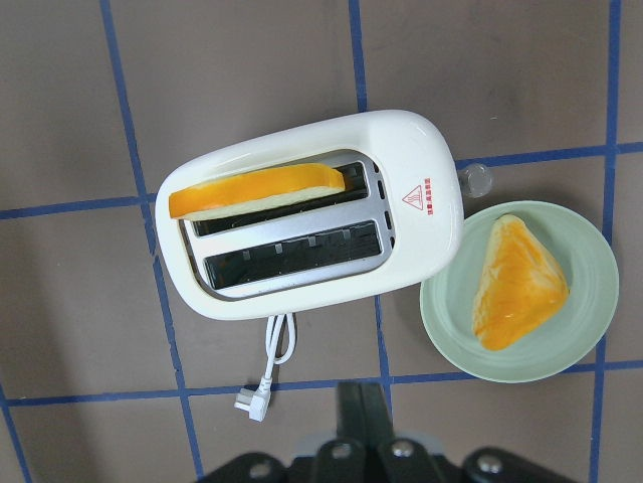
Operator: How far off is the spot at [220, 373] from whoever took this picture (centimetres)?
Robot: Relative to the camera, the spot at [220, 373] sits at a depth of 55.4cm.
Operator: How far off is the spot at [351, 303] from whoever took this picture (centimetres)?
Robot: Relative to the camera, the spot at [351, 303] sits at a depth of 51.7cm.
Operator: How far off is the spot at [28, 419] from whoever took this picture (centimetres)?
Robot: Relative to the camera, the spot at [28, 419] sits at a depth of 59.2cm.
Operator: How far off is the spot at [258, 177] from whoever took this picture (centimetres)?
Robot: Relative to the camera, the spot at [258, 177] sits at a depth of 25.4cm.
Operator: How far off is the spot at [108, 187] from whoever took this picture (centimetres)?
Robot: Relative to the camera, the spot at [108, 187] sits at a depth of 50.3cm.
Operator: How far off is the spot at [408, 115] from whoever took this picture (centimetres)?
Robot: Relative to the camera, the spot at [408, 115] sits at a depth of 31.0cm.
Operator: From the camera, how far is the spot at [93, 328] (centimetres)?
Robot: The image puts the spot at [93, 328] at a depth of 55.2cm.
